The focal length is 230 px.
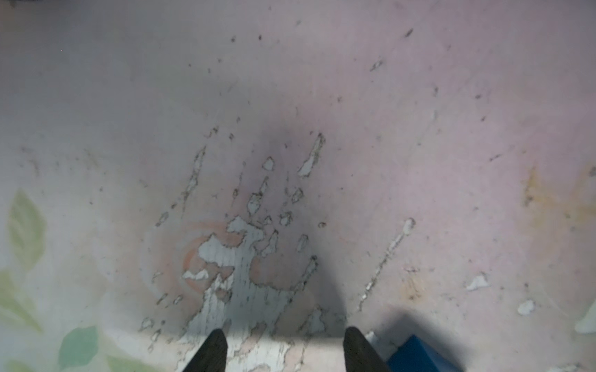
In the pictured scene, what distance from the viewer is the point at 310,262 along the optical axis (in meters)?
0.09

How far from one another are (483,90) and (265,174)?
0.08 meters

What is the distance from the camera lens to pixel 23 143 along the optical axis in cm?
8.3

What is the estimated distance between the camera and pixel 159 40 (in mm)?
80

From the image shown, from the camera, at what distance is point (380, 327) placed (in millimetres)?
98

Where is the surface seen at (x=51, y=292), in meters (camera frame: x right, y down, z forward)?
(-0.107, 0.043, 0.092)

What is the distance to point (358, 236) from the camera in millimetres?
92

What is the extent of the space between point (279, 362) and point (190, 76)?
4.51 inches

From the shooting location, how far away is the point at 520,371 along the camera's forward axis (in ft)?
0.34

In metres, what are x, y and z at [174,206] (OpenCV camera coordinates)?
(-0.049, 0.008, 0.089)

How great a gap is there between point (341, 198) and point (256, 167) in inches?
1.34

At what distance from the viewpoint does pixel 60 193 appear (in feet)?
0.28

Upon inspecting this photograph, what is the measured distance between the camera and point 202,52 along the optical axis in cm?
8.1

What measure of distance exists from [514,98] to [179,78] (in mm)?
117

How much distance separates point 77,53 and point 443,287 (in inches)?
6.30

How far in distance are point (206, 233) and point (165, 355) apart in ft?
0.19

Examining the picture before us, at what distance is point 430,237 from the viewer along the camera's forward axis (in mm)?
93

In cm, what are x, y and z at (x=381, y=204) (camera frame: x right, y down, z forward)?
(3.2, 0.7, 9.1)
